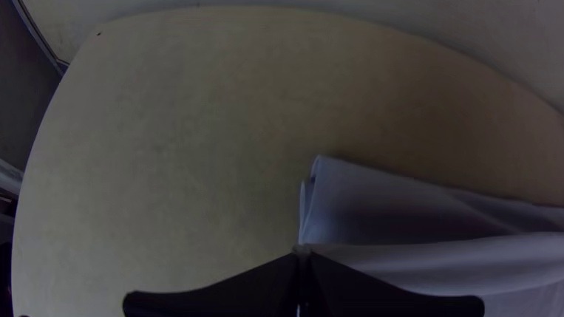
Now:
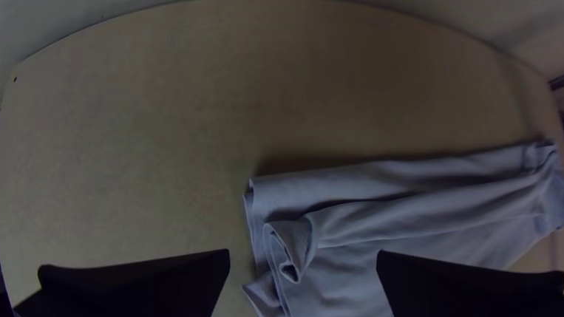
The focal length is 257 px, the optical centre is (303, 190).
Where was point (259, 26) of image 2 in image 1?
[346, 43]
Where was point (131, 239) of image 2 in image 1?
[170, 204]
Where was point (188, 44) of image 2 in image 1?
[278, 43]
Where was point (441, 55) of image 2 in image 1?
[510, 105]
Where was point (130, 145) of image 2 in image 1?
[200, 114]
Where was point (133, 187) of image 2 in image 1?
[191, 153]
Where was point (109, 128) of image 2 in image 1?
[183, 95]
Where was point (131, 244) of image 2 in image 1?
[169, 209]
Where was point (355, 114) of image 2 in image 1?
[430, 140]
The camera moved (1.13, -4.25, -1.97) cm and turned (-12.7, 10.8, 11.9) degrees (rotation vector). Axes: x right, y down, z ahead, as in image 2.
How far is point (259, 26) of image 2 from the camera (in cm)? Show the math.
Match in image 1: (346, 43)
Lens distortion: too large to triangulate
Depth ≈ 22.2 cm
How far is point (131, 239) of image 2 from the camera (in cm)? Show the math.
Match in image 1: (170, 204)
Lens distortion: too large to triangulate
Depth ≈ 17.1 cm
